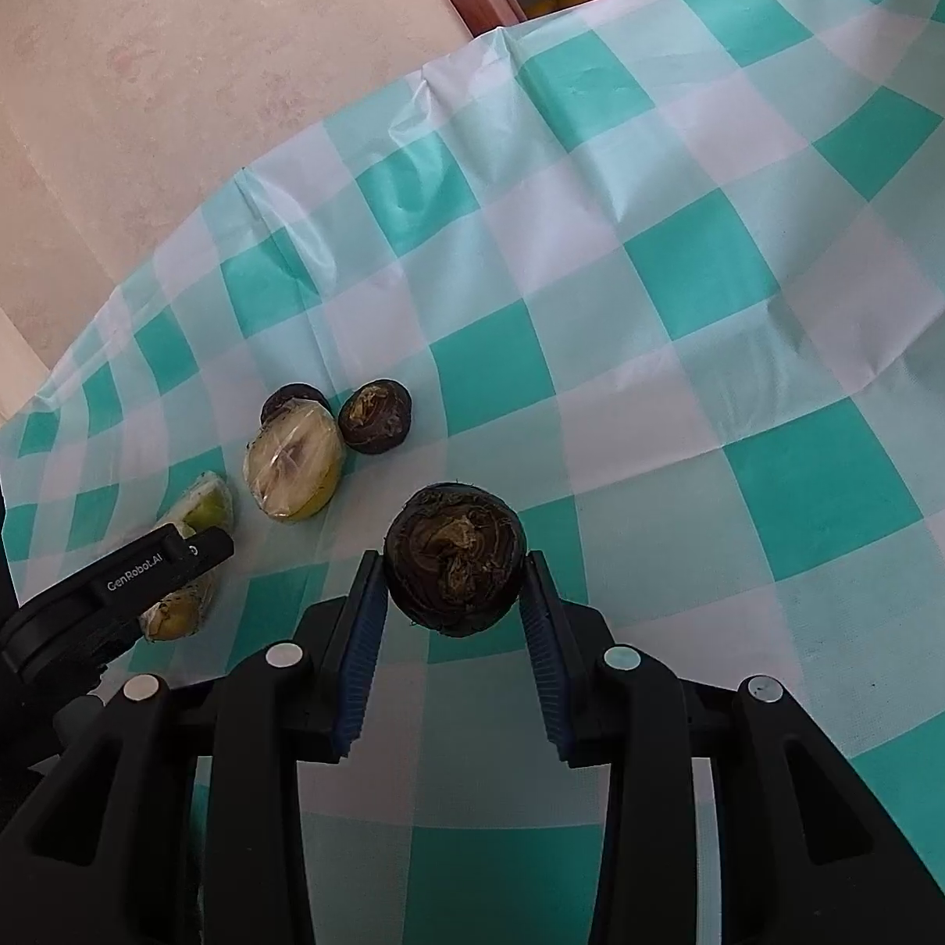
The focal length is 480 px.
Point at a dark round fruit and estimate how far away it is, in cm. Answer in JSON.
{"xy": [456, 548], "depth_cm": 11.1}
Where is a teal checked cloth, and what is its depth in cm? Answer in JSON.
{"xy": [712, 273], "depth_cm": 17.6}
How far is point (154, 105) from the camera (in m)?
0.495
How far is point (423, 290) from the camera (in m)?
0.255
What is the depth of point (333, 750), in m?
0.063
